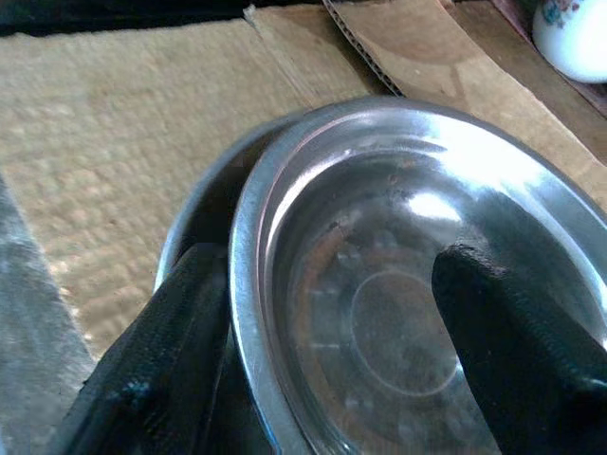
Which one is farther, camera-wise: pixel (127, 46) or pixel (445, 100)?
pixel (445, 100)

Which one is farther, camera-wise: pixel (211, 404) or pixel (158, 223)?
pixel (158, 223)

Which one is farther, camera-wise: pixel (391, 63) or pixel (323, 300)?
pixel (391, 63)

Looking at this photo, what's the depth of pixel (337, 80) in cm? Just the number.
21.6

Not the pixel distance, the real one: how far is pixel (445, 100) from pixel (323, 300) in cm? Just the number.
16.4

